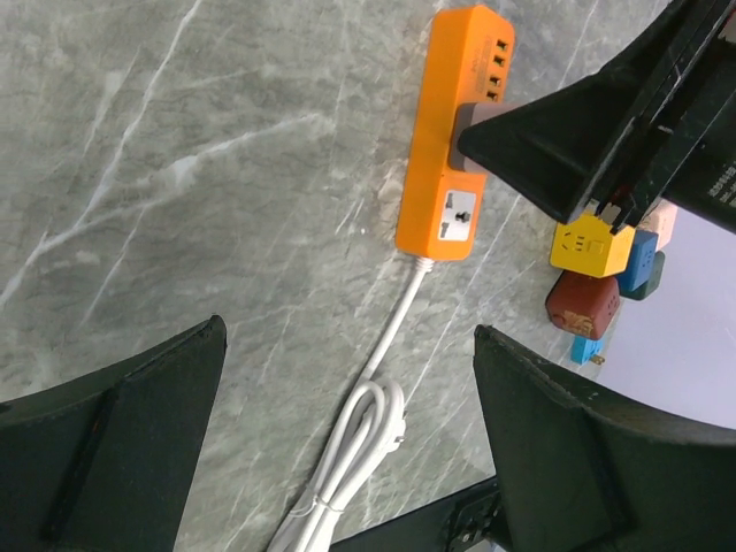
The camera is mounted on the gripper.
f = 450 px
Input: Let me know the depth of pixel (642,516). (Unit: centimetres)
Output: Approx. 6.0 cm.
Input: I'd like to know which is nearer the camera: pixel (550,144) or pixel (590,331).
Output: Pixel (550,144).
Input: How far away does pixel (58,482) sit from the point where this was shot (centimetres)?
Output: Approx. 7.0 cm.
